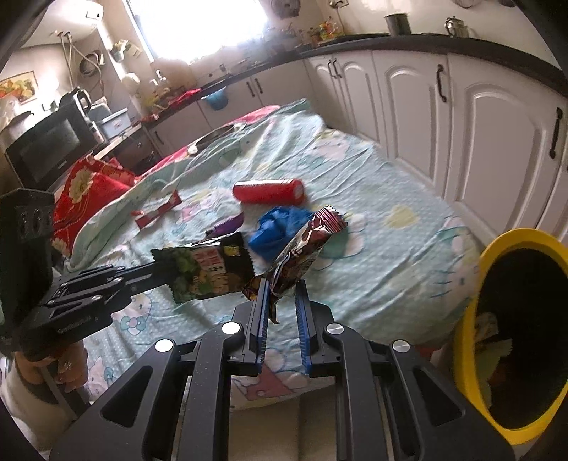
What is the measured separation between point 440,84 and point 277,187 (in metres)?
0.653

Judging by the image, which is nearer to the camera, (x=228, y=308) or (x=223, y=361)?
(x=223, y=361)

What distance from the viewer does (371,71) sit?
713 mm

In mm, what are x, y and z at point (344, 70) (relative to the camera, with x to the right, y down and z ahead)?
(338, -880, 895)

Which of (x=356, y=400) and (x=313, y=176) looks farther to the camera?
(x=313, y=176)

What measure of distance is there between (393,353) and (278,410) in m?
0.167

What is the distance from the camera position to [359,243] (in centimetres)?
19.5

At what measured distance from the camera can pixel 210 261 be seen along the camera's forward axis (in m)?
0.155

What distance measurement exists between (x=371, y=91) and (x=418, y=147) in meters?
0.358

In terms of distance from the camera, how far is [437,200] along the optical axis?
202 mm

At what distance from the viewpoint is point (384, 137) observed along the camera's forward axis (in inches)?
36.97

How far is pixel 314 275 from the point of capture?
189mm

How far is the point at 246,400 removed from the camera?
13.6 centimetres

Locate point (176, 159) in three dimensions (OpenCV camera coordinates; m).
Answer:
(-0.363, -0.254, 0.653)

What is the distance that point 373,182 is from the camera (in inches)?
9.62

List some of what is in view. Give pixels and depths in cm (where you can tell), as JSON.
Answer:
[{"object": "microwave", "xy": [46, 149]}, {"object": "yellow-rimmed trash bin", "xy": [465, 340]}, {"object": "brown candy wrapper", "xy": [305, 246], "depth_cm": 10.7}]

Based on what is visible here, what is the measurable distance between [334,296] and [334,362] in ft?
0.340

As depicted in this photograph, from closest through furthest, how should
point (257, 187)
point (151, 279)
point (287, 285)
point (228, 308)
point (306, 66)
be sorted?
point (287, 285) → point (151, 279) → point (228, 308) → point (257, 187) → point (306, 66)
